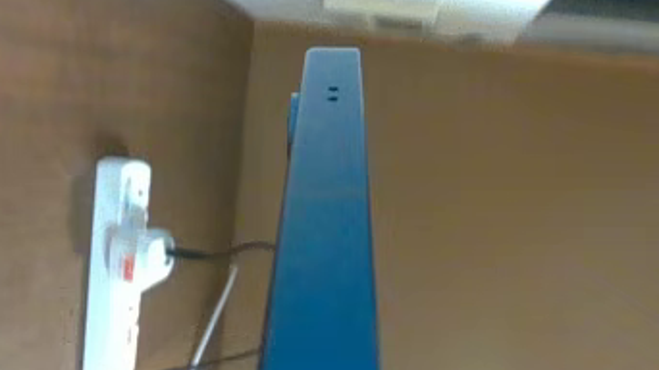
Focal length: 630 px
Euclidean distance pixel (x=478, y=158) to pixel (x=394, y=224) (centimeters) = 14.9
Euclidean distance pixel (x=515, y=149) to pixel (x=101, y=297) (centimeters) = 57.6
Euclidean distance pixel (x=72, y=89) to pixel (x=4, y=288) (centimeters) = 15.8
